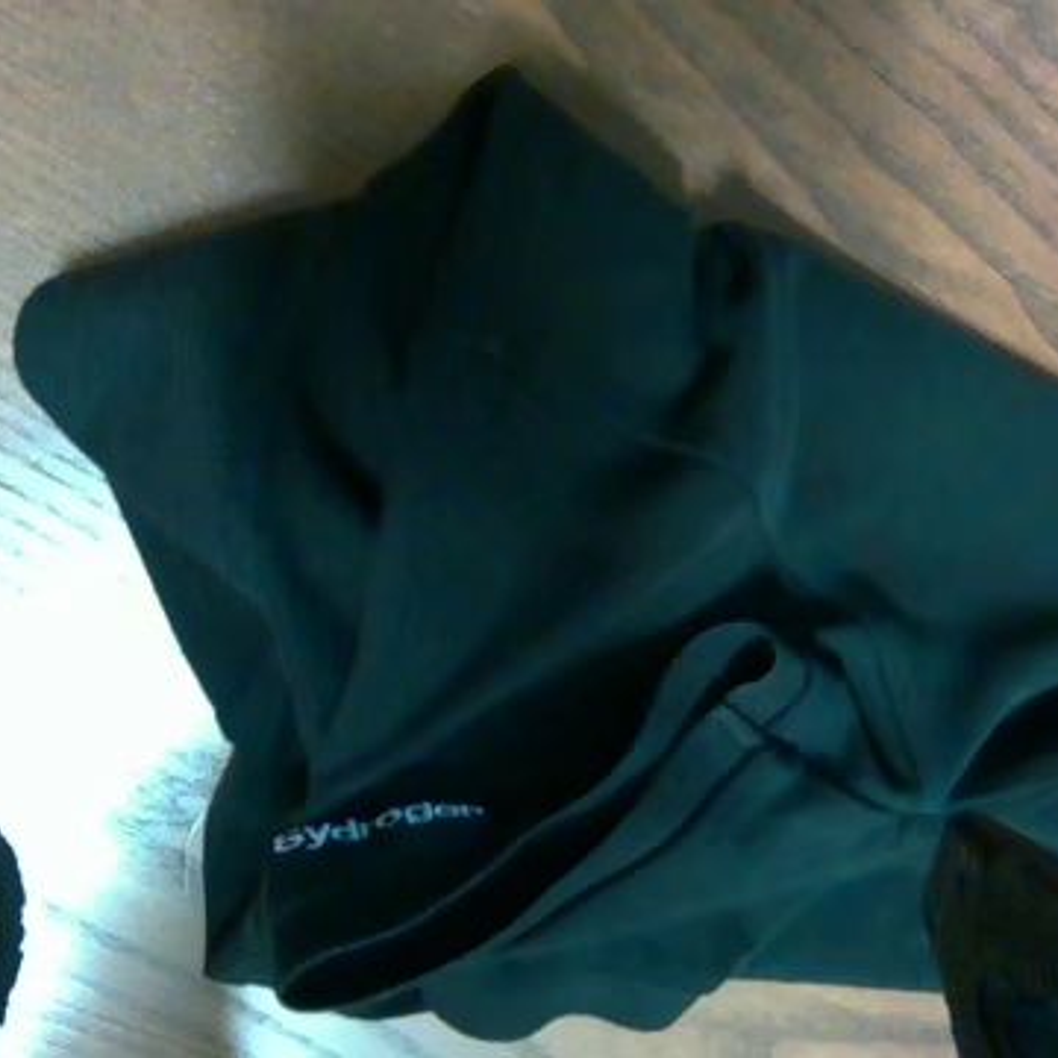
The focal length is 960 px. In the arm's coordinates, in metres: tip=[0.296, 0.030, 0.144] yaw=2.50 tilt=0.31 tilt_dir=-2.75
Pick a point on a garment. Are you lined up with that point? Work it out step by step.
Garment: at (677, 583)
Going straight down, the gripper lands at: (352, 548)
Gap right in the picture ≈ 0.086 m
Gap up in the picture ≈ -0.010 m
Picture right, in the arm's axes = (cos(yaw), sin(yaw)) = (cos(2.50), sin(2.50)) = (-0.801, 0.598)
Picture up, in the arm's axes = (-sin(yaw), cos(yaw)) = (-0.598, -0.801)
Move = gap right × picture right + gap up × picture up = 0.086 × (-0.801, 0.598) + (-0.010) × (-0.598, -0.801) = (-0.063, 0.059) m
Target = tip + move = (0.296, 0.030) + (-0.063, 0.059) = (0.233, 0.089) m
Length of the move = √((-0.063)² + 0.059²) = 0.086 m
Lined up (within 0.02 m)? 0.086 ≥ 0.02, so no
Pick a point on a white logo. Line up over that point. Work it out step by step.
White logo: at (424, 812)
Going straight down, the gripper lands at: (352, 548)
Gap right in the picture ≈ 0.019 m
Gap up in the picture ≈ -0.073 m
Picture right, in the arm's axes = (cos(yaw), sin(yaw)) = (cos(2.50), sin(2.50)) = (-0.801, 0.598)
Picture up, in the arm's axes = (-sin(yaw), cos(yaw)) = (-0.598, -0.801)
Move = gap right × picture right + gap up × picture up = 0.019 × (-0.801, 0.598) + (-0.073) × (-0.598, -0.801) = (0.028, 0.070) m
Target = tip + move = (0.296, 0.030) + (0.028, 0.070) = (0.324, 0.100) m
Length of the move = √(0.028² + 0.070²) = 0.075 m
Lined up before moving (within 0.02 m)? 0.075 ≥ 0.02, so no
